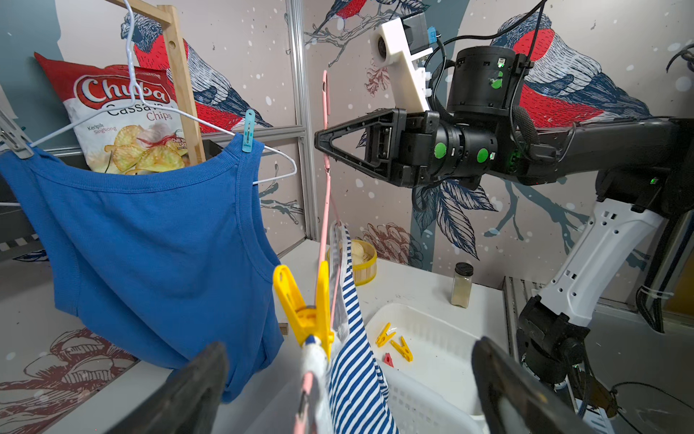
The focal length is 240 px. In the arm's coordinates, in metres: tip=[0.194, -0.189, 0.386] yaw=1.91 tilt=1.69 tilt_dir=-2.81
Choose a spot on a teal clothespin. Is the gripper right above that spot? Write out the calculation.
Teal clothespin: pixel (248, 129)
Going straight down, the gripper lands: below the picture
Gap right in the picture ≈ -0.137 m
Gap up in the picture ≈ 0.294 m
Picture right, in the arm's axes = (cos(yaw), sin(yaw)) = (cos(1.91), sin(1.91)) = (-0.333, 0.943)
Picture up, in the arm's axes = (-sin(yaw), cos(yaw)) = (-0.943, -0.333)
Move = gap right × picture right + gap up × picture up = -0.137 × (-0.333, 0.943) + 0.294 × (-0.943, -0.333) = (-0.232, -0.227) m
Target = tip + move = (0.194, -0.189) + (-0.232, -0.227) = (-0.038, -0.416) m
Length of the move = √((-0.232)² + (-0.227)²) = 0.325 m
Lined up (within 0.02 m)? 0.325 ≥ 0.02, so no
